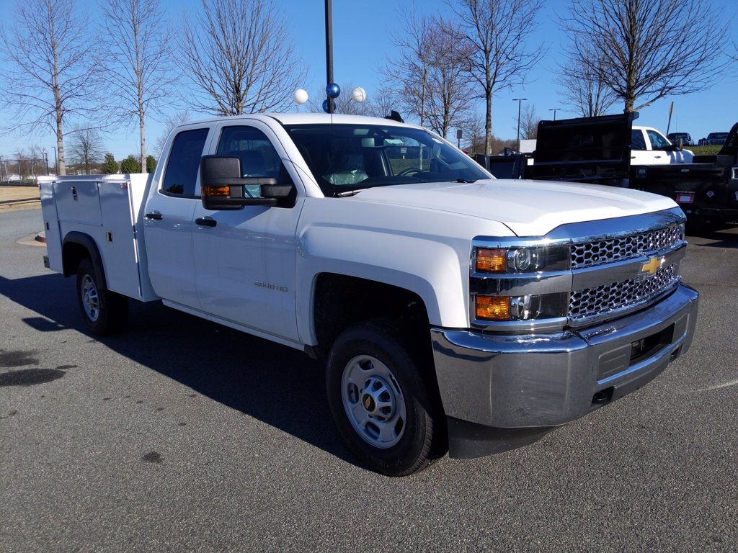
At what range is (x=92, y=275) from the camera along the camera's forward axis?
6.09m

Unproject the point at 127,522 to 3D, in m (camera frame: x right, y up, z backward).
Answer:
(-1.16, -1.19, -3.06)

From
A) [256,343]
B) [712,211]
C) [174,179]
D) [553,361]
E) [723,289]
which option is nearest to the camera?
[553,361]

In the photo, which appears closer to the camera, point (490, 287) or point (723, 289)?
point (490, 287)

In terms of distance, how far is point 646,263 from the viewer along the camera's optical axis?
3223 millimetres

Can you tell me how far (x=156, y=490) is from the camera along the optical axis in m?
3.34

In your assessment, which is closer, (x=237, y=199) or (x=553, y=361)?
(x=553, y=361)

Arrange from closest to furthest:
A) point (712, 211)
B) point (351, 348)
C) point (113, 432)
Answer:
point (351, 348) → point (113, 432) → point (712, 211)

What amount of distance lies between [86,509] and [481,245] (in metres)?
2.34

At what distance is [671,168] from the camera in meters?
11.1

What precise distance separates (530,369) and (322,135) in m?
2.25

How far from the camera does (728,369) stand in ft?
15.7

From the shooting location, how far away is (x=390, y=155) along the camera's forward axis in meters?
4.49

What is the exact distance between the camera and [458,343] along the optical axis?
9.36ft

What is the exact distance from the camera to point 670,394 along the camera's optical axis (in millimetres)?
4359

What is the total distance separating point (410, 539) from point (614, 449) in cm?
143

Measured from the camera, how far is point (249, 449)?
377cm

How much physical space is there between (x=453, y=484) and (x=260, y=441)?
1236 mm

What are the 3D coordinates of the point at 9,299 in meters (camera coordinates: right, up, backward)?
(-4.73, -0.30, -8.36)

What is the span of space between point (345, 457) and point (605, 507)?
4.64 feet

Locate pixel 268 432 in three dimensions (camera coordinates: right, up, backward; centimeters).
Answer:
(-63, -98, -401)

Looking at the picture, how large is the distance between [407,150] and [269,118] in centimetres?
101

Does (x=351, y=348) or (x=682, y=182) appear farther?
(x=682, y=182)
